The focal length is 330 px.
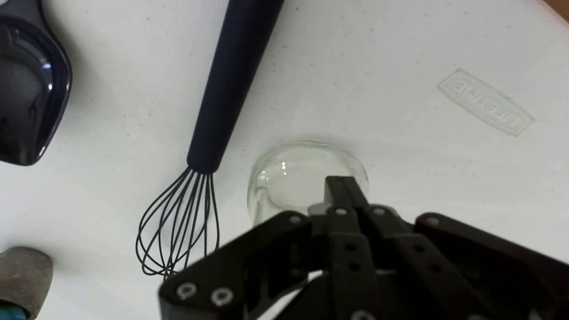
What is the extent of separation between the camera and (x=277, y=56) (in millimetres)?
189

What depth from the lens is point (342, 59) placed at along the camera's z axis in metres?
0.192

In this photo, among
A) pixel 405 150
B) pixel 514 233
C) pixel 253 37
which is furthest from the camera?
pixel 514 233

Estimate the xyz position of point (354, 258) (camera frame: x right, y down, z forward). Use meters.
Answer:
(0.020, 0.027, 0.093)

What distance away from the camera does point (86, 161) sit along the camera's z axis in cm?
23.6

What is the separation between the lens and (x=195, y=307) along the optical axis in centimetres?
8.1

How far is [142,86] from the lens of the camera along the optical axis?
20.0 cm

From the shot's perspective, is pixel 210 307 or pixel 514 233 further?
pixel 514 233

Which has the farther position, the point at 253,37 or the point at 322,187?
the point at 322,187

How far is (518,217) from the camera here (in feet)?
0.978

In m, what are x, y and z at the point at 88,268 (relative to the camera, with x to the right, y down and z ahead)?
(-0.199, 0.108, 0.331)

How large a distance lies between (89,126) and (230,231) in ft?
0.467

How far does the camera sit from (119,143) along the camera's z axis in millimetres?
226

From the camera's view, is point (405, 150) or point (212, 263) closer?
point (212, 263)

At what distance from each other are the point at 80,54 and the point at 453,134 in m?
0.244

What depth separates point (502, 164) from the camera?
0.252m

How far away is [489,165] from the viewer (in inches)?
9.94

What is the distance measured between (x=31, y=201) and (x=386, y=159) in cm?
28.2

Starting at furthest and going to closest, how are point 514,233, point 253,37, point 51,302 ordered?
point 51,302
point 514,233
point 253,37

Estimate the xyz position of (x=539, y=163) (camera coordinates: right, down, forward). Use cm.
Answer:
(19.7, 0.1, 25.3)

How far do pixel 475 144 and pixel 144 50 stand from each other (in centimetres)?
23.1

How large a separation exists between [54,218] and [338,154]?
0.243 m

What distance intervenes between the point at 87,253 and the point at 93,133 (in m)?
0.153
